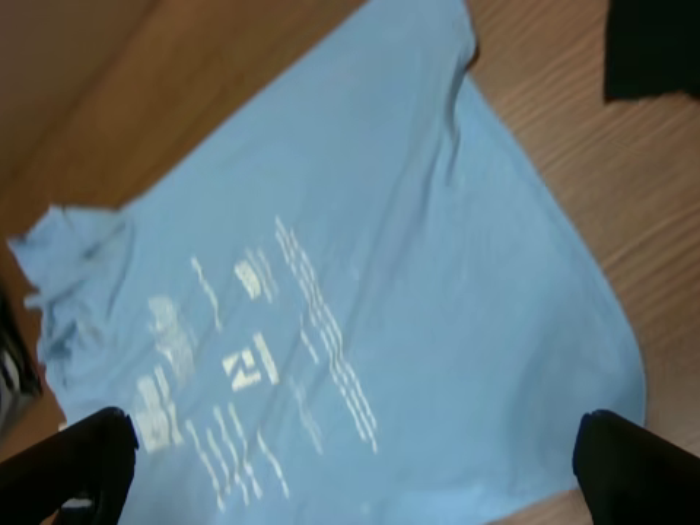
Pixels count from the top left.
[INFO] depth reading for the spot at pixel <330, 212>: 489 millimetres.
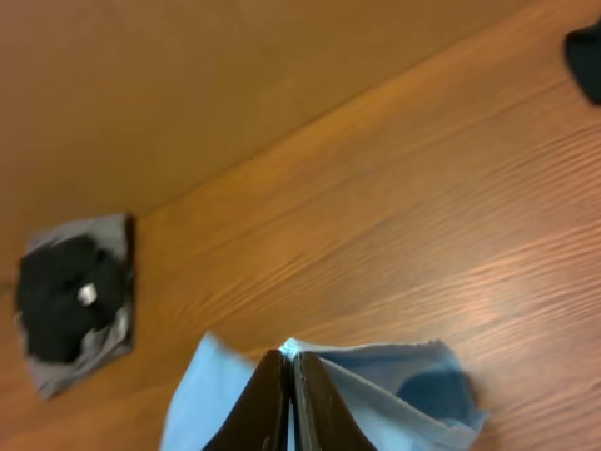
[INFO] depth reading for the spot at pixel <36, 64>: 548 millimetres.
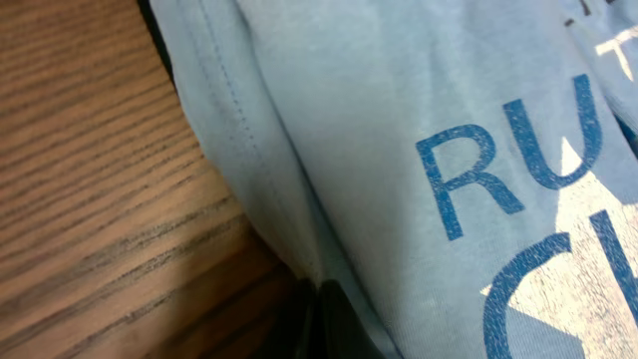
[INFO] depth reading for the spot at pixel <229, 53>: 97 millimetres.
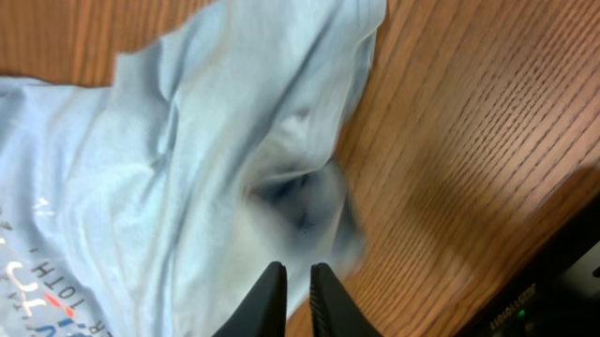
[INFO] depth reading for the spot at pixel <18, 289>: 348 millimetres.
